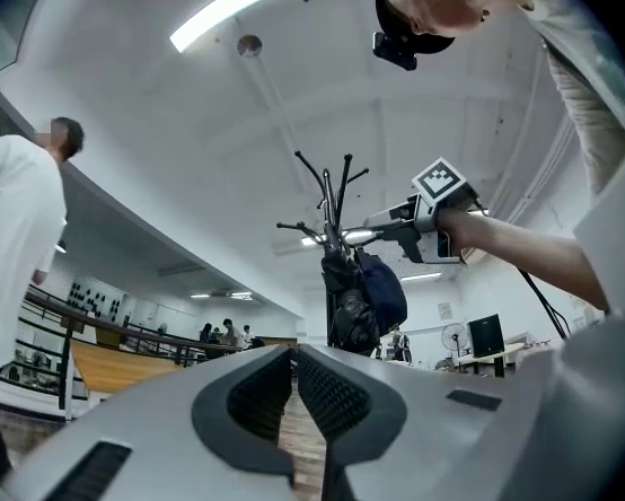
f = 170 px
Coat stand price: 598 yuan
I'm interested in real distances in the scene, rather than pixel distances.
how far the point at (185, 214) from the point at (254, 157)
A rough figure will do. Answer: 1.5 m
If I'm looking through this camera, how far away is the point at (185, 214)? A rough figure will do. Answer: 2.1 m
what is distance between the point at (146, 267) and the rack at pixel (332, 200)
A rough figure will do. Answer: 6.4 m
Work out whether the point at (146, 267) or the rack at pixel (332, 200) is the more distant one. Answer: the point at (146, 267)
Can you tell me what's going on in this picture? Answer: A wide-angle view past a gripper's dark jaws shows a person reaching a handheld device with a patterned marker towards a coat stand hung with bags, while other people are around the large white room.
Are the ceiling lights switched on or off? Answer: Switched on.
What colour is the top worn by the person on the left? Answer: The top is white.
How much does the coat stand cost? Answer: 598 yuan.
